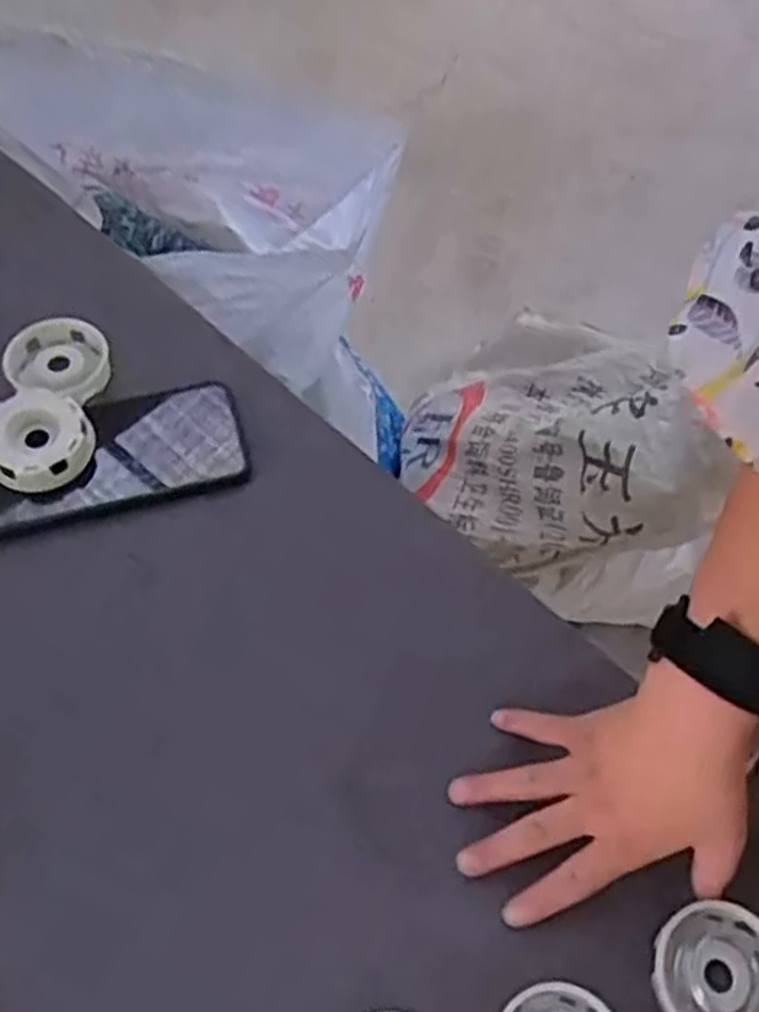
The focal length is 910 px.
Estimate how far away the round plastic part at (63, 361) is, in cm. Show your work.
Edge pixels: (1, 363), (111, 363)
True size ≈ 6.9 cm
Size in the image = 111 - 1 = 110 px
Depth = focal length * true size / size in the image = 910 * 6.9 / 110 = 57.1 cm
